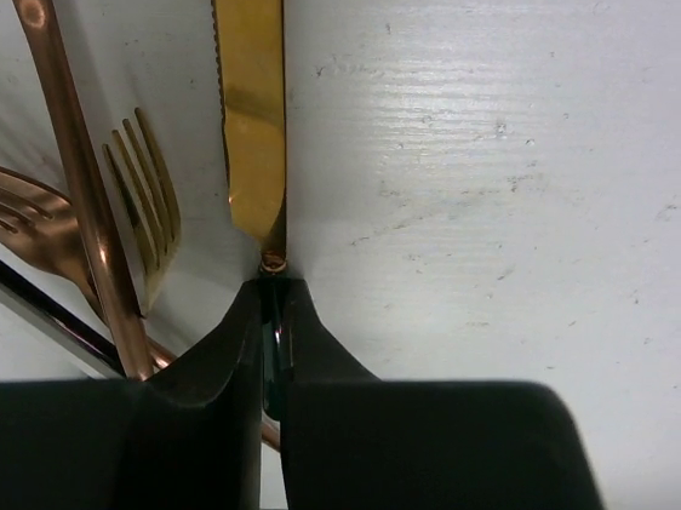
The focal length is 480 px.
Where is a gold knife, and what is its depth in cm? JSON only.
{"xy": [247, 81], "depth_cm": 10.1}
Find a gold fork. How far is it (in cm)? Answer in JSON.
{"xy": [148, 196], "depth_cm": 12.3}
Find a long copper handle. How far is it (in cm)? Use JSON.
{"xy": [63, 142], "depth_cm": 10.7}
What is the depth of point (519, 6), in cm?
9.4
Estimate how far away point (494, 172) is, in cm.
12.0
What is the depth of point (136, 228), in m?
0.126
